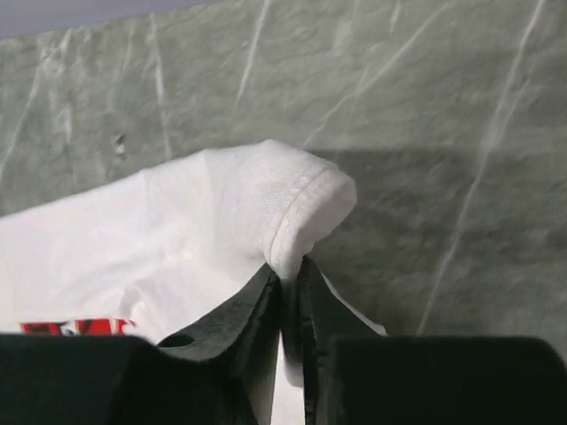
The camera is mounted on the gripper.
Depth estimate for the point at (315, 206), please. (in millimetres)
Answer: approximately 141mm
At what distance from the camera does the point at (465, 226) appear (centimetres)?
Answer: approximately 20.0cm
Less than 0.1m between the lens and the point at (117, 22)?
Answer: no
